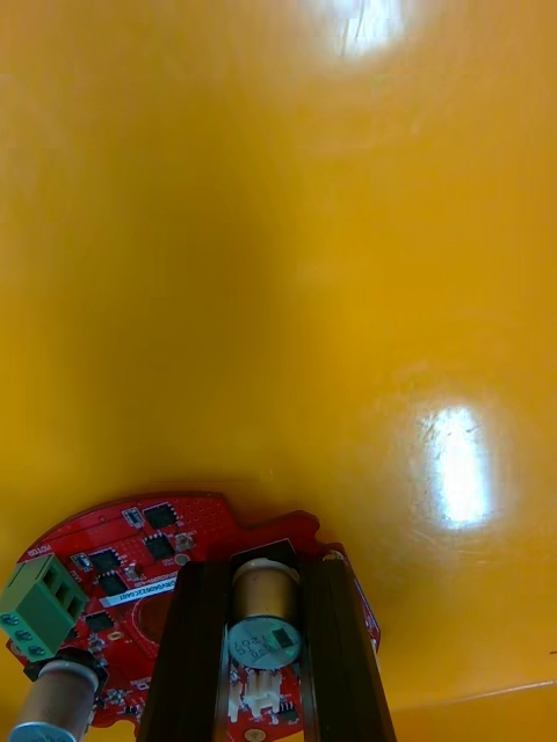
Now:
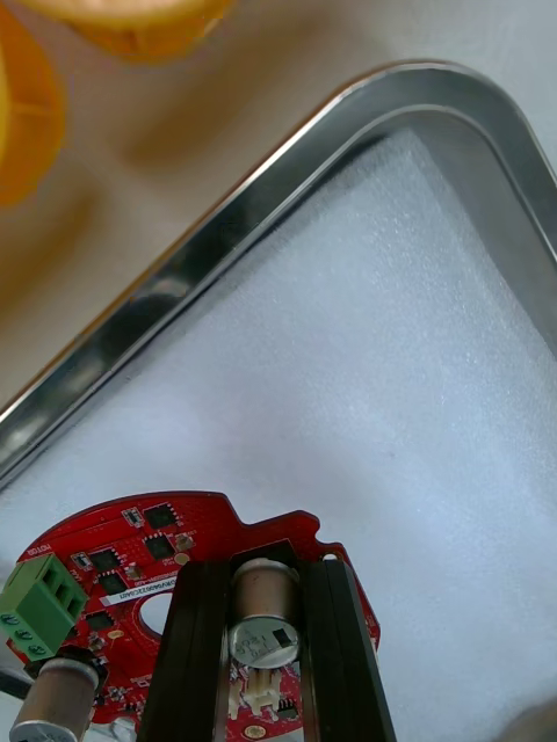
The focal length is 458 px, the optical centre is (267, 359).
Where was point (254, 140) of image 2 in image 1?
out of view
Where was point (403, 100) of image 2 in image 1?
out of view
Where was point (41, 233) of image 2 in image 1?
out of view
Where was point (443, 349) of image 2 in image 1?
out of view
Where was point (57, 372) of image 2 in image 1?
out of view
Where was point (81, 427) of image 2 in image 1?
out of view
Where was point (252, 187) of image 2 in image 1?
out of view
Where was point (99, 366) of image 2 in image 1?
out of view
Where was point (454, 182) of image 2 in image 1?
out of view
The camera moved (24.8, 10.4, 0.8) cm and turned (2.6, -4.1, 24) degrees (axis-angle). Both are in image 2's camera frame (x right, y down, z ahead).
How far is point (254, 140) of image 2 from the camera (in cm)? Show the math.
In image 1: out of view, so can't triangulate
Depth by eye: about 13.9 cm
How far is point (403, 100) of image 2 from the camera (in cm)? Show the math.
In image 1: out of view, so can't triangulate
Depth by eye: about 11.2 cm
